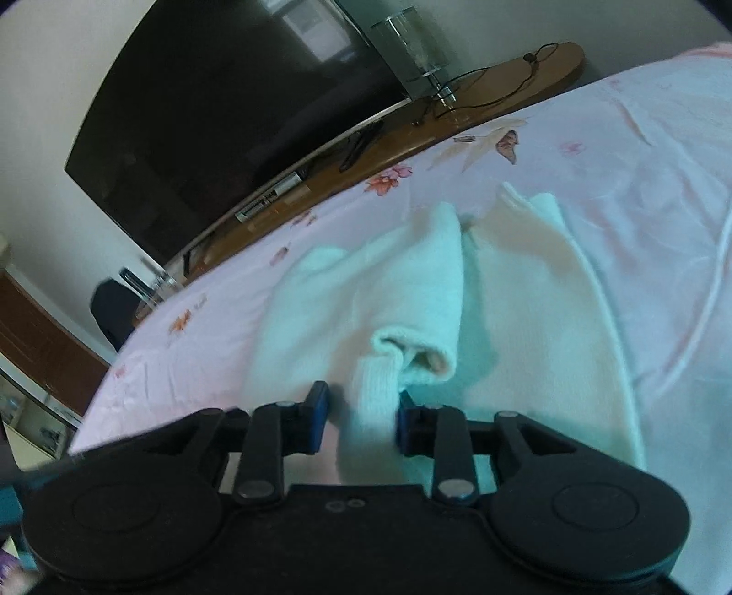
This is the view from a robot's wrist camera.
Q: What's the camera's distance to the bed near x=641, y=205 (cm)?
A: approximately 15.5cm
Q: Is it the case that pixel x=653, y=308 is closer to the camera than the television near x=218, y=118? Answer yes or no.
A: yes
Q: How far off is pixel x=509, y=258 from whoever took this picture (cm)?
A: approximately 17.8cm
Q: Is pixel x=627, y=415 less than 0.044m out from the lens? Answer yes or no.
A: no
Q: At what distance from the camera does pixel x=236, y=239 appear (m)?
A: approximately 1.079m
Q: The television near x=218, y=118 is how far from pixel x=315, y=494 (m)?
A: approximately 1.018m
